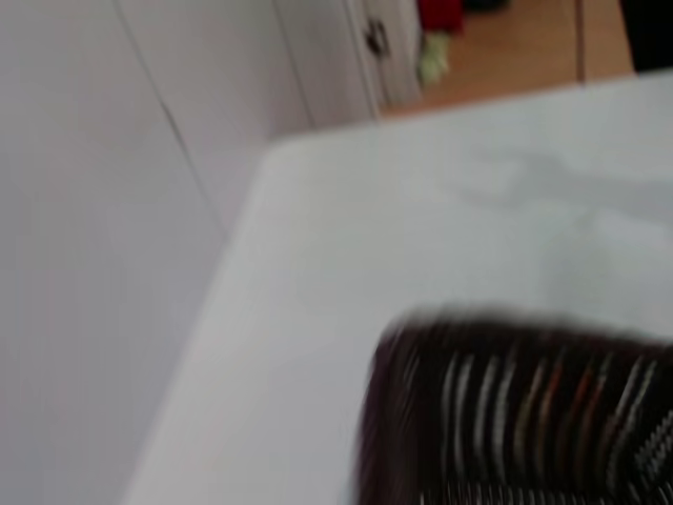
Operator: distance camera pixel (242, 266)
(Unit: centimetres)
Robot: The camera is 70.1 cm from pixel (242, 266).
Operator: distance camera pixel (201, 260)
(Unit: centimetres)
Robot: The camera is 69.9 cm from pixel (201, 260).
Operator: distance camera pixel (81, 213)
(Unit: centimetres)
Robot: The camera is 51.5 cm from pixel (81, 213).
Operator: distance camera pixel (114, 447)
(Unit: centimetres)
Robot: The camera is 51.1 cm from pixel (114, 447).
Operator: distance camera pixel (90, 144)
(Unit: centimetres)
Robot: The camera is 54.2 cm from pixel (90, 144).
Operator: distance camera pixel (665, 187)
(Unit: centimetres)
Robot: The camera is 61.9 cm from pixel (665, 187).
